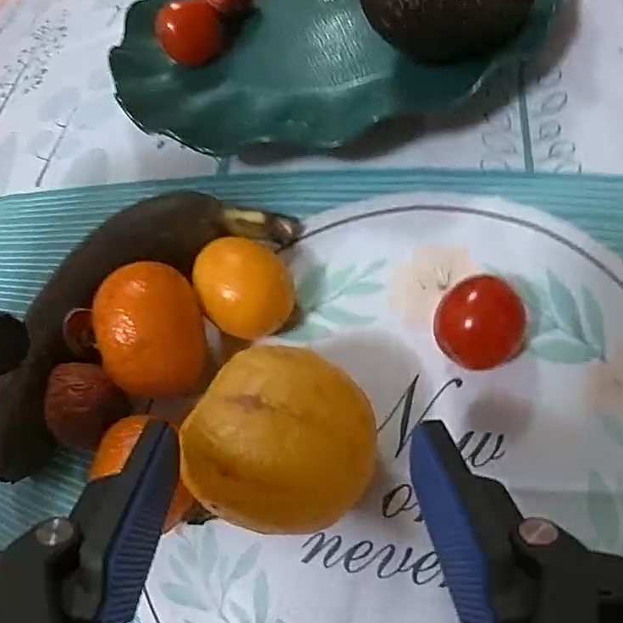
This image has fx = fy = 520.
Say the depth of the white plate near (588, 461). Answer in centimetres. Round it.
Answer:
13 centimetres
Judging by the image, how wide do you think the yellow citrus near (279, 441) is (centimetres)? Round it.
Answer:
5 centimetres
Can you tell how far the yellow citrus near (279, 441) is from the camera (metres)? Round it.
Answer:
0.11 metres
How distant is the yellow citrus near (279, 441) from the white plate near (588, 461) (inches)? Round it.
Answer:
4 inches
